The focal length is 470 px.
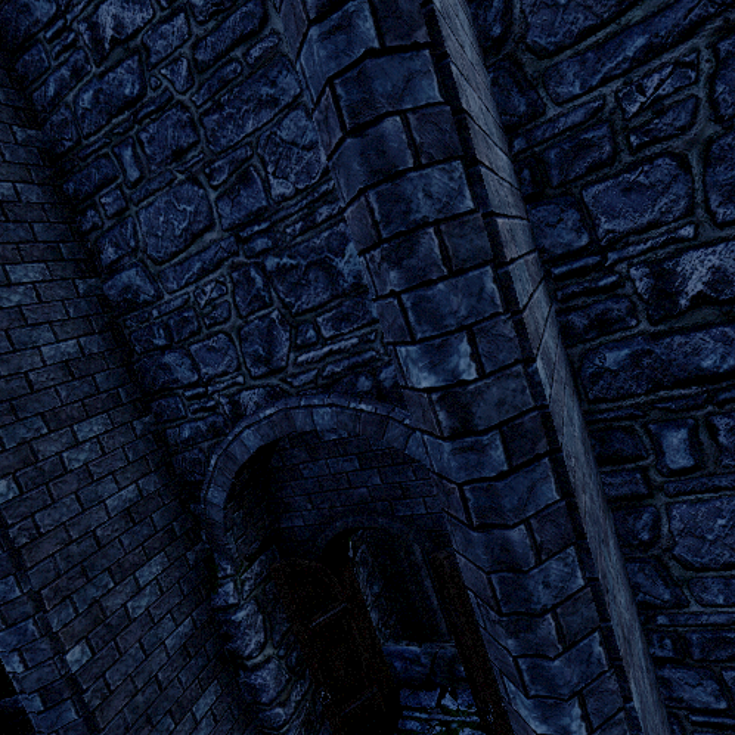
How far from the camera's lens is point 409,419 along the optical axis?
3.75 meters

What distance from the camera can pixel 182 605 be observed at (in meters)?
4.82

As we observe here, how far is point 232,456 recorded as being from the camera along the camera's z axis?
460 centimetres

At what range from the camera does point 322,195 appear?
3631 millimetres

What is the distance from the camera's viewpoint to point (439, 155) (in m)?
1.61

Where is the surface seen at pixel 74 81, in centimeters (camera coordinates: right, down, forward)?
(-269, -263, 429)

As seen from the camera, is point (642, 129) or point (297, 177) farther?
point (297, 177)

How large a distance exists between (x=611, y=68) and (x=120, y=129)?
3.97m

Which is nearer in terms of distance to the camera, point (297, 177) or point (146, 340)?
point (297, 177)

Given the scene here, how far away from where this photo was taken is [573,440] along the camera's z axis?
230 centimetres

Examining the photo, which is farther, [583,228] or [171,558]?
[171,558]

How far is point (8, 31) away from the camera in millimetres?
4451

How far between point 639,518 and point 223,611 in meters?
4.10

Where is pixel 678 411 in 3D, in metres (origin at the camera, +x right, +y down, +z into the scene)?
(2.00, 0.28, 3.06)

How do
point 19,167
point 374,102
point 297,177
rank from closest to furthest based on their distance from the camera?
point 374,102 → point 297,177 → point 19,167

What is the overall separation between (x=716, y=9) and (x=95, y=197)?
4.95 m

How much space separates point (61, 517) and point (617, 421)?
446cm

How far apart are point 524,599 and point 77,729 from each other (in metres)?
4.11

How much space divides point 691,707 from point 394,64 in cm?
465

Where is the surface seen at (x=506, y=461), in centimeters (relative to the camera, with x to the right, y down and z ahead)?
(51, 34, 173)

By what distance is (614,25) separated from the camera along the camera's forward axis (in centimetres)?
267

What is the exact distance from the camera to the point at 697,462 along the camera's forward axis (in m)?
3.10

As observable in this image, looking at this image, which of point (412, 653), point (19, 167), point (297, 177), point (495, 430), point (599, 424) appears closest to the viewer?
point (495, 430)
